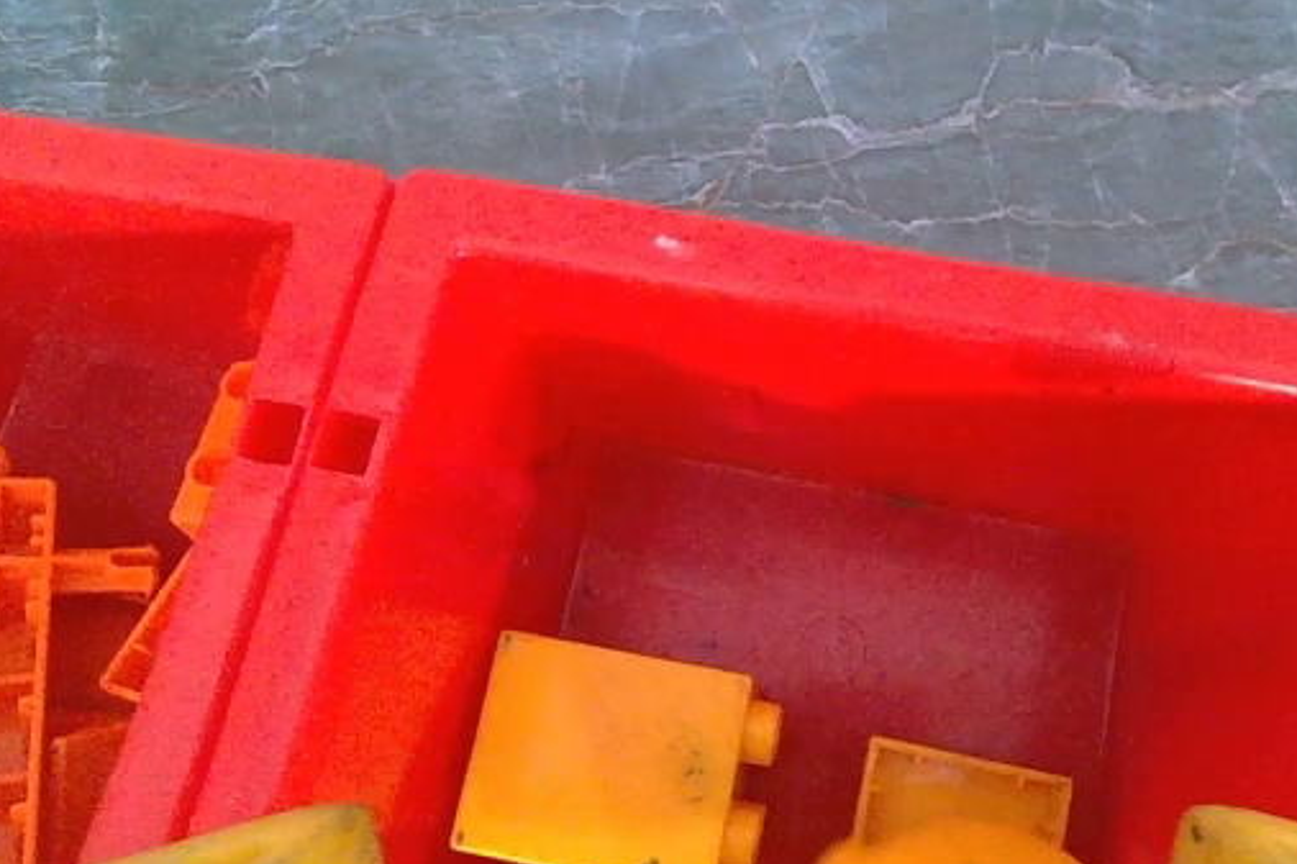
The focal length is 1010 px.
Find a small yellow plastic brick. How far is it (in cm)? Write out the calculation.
Position in the image: (606, 749)
Edge pixels: (477, 738), (734, 789)
Span in pixels = sqrt((734 - 477)**2 + (789 - 738)**2) = 262 px
Physical span ~ 3.8 cm
Distance = focal length * physical span / span in pixels = 1010 * 3.8 / 262 = 14.6 cm
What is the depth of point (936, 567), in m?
0.18
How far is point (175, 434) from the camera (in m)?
0.19
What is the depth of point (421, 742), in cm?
13.1
